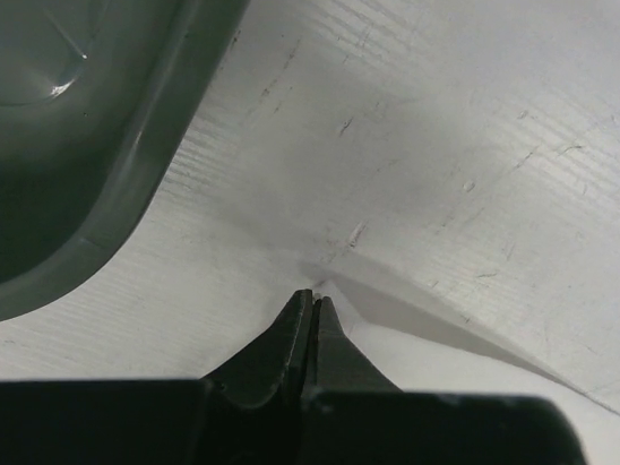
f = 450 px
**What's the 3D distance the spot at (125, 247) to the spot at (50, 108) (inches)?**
My estimate is 2.0 inches.

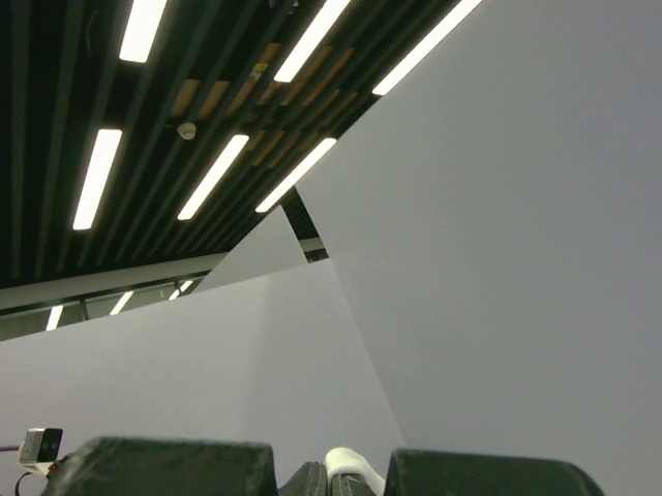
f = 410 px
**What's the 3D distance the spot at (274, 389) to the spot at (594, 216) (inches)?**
My estimate is 29.7 inches.

